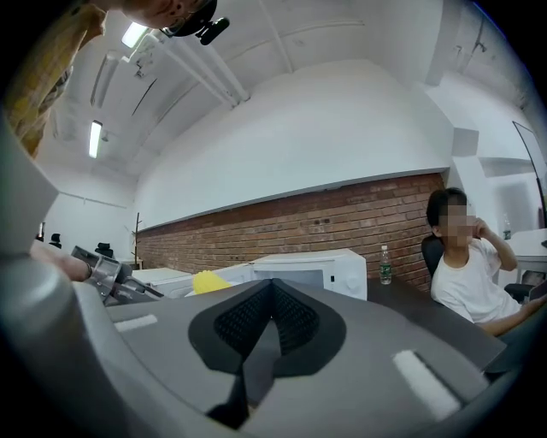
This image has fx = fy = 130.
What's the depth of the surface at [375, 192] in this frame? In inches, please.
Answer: 29.9 in
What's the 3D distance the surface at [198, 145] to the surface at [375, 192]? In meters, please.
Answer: 1.986 m
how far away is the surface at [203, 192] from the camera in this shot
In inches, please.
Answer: 48.1 in
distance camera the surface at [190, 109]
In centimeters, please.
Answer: 143.3 cm
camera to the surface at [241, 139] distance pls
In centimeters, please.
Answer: 112.9 cm
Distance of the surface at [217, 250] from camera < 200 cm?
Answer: yes
